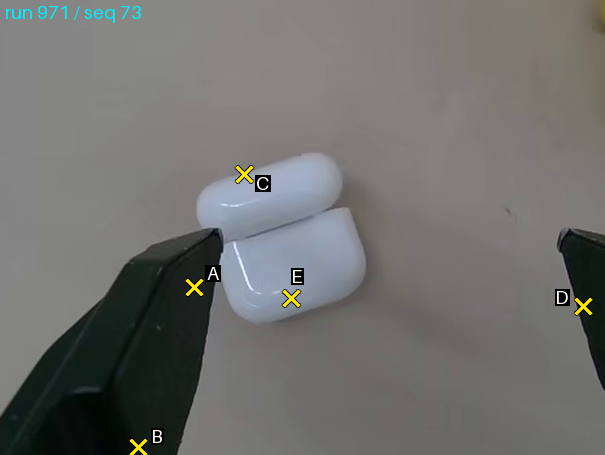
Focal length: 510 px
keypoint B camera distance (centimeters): 6.6
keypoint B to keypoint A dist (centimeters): 2.8
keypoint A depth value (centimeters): 8.7
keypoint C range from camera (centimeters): 17.1
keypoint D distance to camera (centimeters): 9.1
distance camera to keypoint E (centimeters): 17.2
